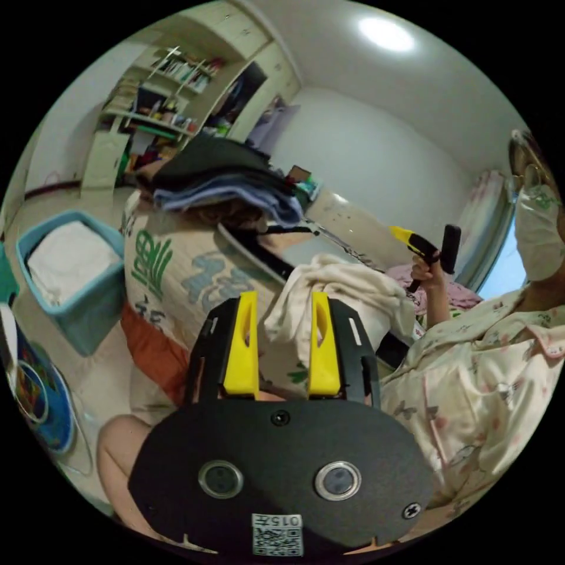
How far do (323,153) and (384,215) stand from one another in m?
1.907

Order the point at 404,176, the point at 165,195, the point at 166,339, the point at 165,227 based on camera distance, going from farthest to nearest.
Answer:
the point at 404,176, the point at 166,339, the point at 165,227, the point at 165,195

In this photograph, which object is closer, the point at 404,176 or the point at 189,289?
the point at 189,289

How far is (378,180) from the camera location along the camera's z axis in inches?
108.85

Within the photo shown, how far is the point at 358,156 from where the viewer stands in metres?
2.689

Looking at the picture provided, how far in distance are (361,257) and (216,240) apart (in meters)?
2.723

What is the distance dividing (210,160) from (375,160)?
399.6cm

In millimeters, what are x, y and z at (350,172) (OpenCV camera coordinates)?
(1416, -2484, 2886)

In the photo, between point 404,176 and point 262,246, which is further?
point 404,176

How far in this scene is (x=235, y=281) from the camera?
0.383 meters

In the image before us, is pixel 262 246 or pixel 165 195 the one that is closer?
pixel 165 195

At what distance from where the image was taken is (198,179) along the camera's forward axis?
28.3 centimetres

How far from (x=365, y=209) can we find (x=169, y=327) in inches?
148.83

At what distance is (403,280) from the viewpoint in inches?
67.35

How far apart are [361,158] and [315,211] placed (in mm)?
1649

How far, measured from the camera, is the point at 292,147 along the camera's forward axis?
9.848 ft

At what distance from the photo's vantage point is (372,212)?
3.030 meters

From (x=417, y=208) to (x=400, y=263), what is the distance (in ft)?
4.313

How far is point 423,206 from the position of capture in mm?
2591

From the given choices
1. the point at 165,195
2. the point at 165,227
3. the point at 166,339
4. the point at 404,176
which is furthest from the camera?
the point at 404,176

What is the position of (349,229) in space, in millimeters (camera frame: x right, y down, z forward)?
(1384, -1246, 3231)

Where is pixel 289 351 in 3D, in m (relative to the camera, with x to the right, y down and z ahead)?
(0.012, 0.149, 0.379)

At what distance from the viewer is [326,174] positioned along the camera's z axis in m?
3.043
